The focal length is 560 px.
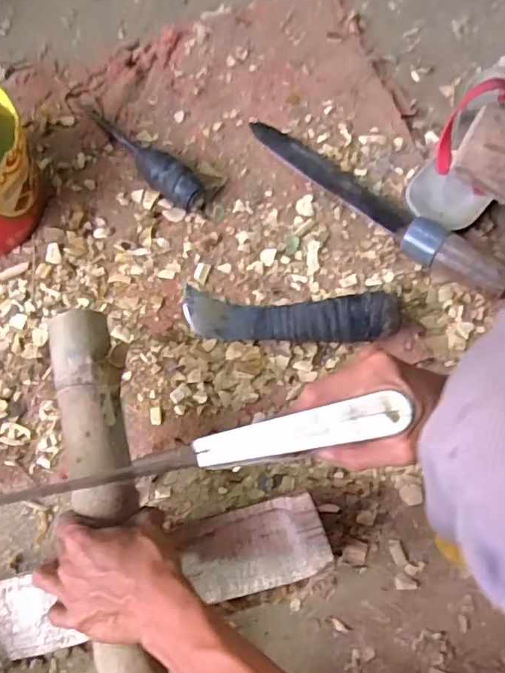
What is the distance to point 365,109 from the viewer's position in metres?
0.653

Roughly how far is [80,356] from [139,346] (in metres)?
0.117

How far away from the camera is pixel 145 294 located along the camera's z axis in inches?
22.20

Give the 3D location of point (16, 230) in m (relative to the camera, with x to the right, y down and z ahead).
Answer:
(-0.237, -0.105, 0.566)

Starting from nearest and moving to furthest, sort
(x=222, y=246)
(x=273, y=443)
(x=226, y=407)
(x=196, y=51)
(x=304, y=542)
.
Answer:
(x=273, y=443) < (x=304, y=542) < (x=226, y=407) < (x=222, y=246) < (x=196, y=51)

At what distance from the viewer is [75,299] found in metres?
0.553

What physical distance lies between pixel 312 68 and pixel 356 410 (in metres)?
0.481

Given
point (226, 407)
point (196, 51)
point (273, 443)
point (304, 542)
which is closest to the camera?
point (273, 443)

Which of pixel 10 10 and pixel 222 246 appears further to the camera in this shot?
pixel 10 10

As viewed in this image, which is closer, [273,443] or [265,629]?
[273,443]

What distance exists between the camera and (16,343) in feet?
1.752

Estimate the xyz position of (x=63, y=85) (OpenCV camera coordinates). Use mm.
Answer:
(-216, -282, 663)

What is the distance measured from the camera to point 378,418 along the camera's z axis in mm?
321

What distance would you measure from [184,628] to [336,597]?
20.4 centimetres

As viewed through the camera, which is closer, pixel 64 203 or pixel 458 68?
pixel 64 203

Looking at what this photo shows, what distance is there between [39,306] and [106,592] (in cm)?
30.3

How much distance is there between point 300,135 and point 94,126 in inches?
8.84

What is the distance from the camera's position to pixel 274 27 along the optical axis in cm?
68.8

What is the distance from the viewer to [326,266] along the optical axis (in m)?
0.578

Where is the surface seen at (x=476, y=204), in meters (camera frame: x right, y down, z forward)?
(0.222, -0.129, 0.602)

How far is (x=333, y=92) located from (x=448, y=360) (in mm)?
326

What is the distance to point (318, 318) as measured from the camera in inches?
20.66

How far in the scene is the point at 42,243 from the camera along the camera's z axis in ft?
1.900
